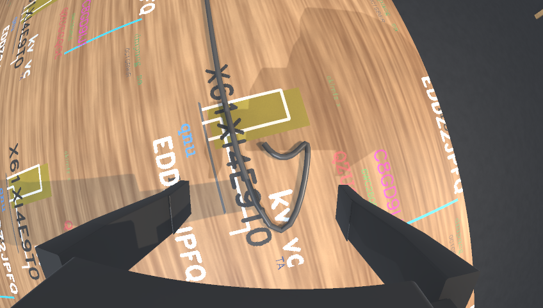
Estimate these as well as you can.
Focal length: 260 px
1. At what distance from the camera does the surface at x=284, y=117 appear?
About 21.7 cm.
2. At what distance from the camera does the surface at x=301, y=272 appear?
About 20.0 cm.
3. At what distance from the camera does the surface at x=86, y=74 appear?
About 21.5 cm.
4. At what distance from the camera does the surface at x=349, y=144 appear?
About 21.6 cm.
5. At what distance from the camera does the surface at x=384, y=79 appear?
About 22.7 cm.
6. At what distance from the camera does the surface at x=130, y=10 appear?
About 22.6 cm.
